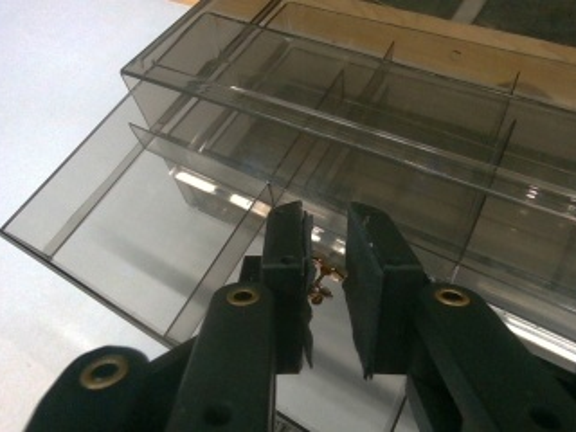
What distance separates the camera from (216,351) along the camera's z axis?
0.057m

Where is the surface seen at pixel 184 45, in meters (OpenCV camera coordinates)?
(-0.048, -0.078, 0.179)

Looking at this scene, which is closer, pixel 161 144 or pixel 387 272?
pixel 387 272

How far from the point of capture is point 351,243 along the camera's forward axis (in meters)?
0.096

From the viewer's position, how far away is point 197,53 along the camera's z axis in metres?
0.188

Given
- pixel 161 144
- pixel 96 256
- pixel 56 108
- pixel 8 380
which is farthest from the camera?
pixel 56 108

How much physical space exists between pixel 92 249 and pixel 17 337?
6.1 centimetres

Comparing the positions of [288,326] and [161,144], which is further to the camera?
[161,144]

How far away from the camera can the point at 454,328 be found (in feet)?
0.204

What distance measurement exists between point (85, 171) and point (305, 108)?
93 mm

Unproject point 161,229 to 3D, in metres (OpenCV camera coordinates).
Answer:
(-0.080, 0.008, 0.246)

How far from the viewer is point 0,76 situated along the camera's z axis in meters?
0.347

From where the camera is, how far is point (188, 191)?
0.243 m

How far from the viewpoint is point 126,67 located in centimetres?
16.4

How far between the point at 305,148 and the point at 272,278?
0.088m

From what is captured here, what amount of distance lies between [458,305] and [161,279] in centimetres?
19.1

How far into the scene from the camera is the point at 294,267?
76mm
